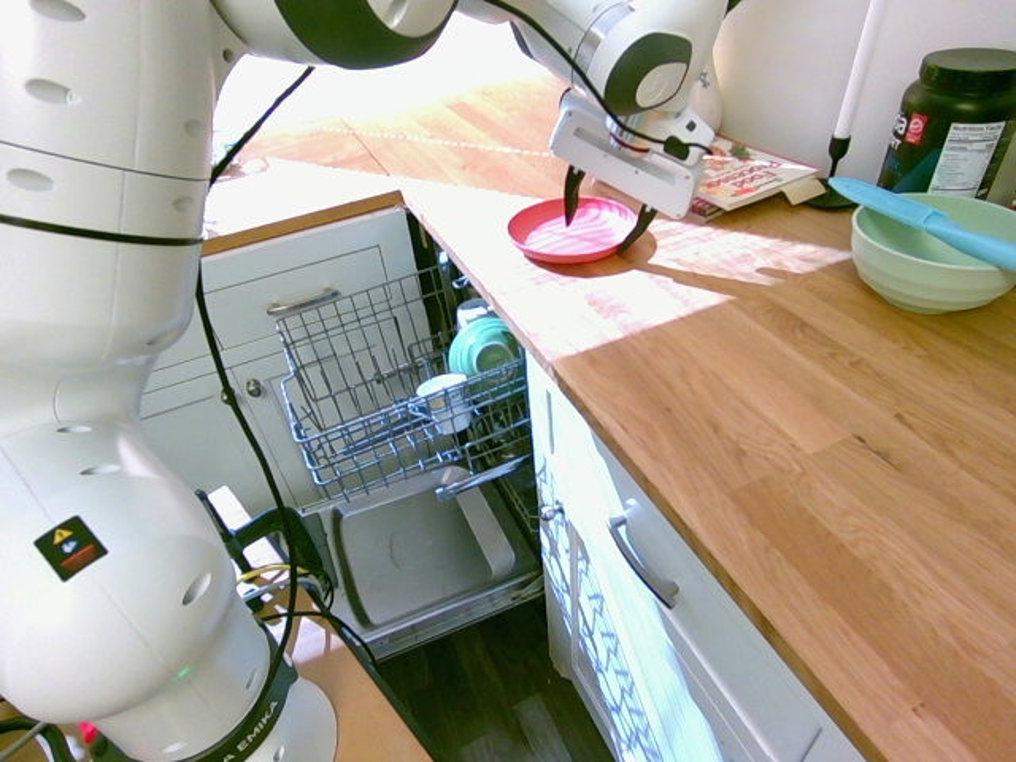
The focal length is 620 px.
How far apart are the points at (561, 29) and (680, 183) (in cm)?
23.4
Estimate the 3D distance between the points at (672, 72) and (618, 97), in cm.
6.1
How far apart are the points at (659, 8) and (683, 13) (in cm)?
2.8
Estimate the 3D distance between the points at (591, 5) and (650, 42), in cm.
7.2
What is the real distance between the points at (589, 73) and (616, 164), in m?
0.18
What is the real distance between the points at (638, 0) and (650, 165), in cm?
20.1
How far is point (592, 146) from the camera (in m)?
0.78
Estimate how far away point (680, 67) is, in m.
0.61
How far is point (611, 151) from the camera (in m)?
0.77
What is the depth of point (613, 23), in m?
0.58
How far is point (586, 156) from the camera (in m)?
0.79
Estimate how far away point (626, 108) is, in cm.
62.0
